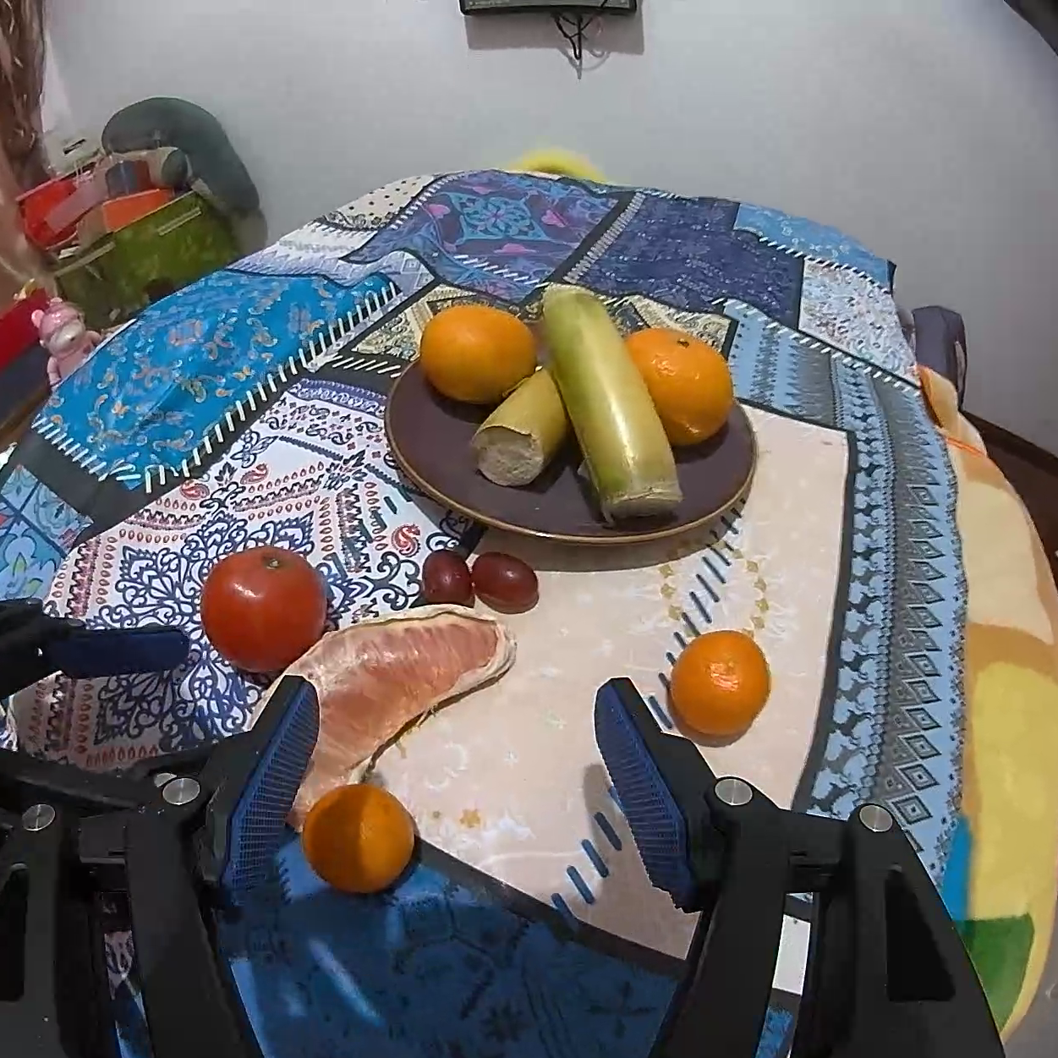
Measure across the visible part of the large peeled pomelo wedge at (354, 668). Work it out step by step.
Real size ≈ 4.1 cm
Edges: (329, 634), (401, 729)
Size in pixels = √((401 − 329)² + (729 − 634)²) = 119 px
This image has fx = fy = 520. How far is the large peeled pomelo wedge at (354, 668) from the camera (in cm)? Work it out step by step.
Distance = focal length × real size / size in pixels = 520 × 4.1 / 119 = 17.9 cm
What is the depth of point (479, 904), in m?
0.13
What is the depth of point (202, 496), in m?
0.27
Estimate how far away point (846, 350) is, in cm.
31.5
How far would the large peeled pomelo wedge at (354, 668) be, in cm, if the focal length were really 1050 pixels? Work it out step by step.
Distance = focal length × real size / size in pixels = 1050 × 4.1 / 119 = 36.2 cm
